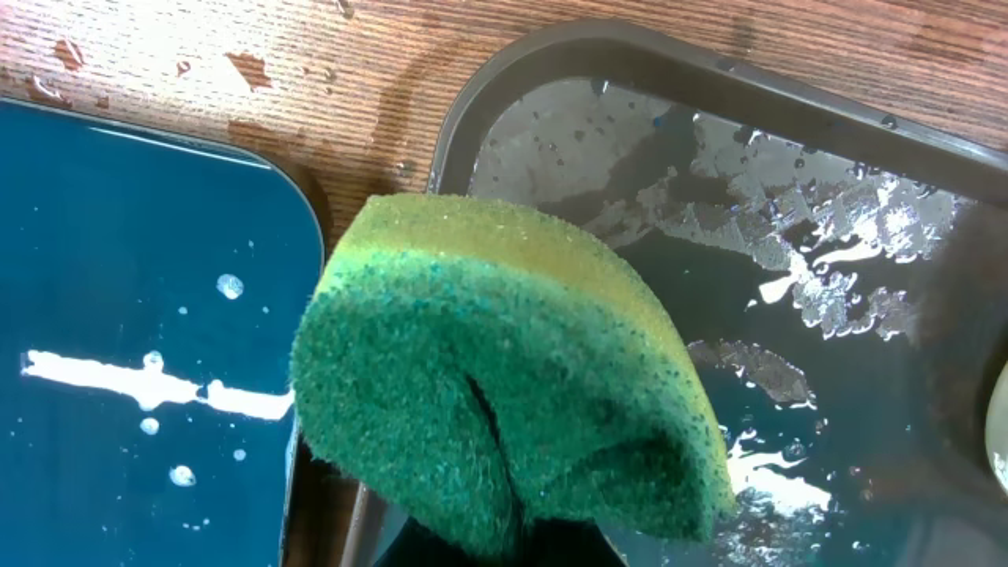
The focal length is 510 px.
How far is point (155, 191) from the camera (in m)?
0.155
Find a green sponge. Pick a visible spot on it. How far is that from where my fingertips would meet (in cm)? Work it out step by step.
Where the fingertips would meet: pixel (501, 466), depth ≈ 9.5 cm
Green sponge: pixel (501, 396), depth ≈ 6.7 cm
Forward = object depth - fingertip depth = 6.7 - 9.5 = -2.8 cm
Right of the fingertips ≈ 0.0 cm
Down from the fingertips ≈ -1.9 cm
Total distance = sqrt(forward^2 + right^2 + down^2) = sqrt((-2.8)^2 + 0.0^2 + (-1.9)^2) = 3.4 cm
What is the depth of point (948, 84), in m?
0.173
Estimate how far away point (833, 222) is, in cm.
18.2
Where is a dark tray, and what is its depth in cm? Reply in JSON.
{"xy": [816, 262], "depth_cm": 18.7}
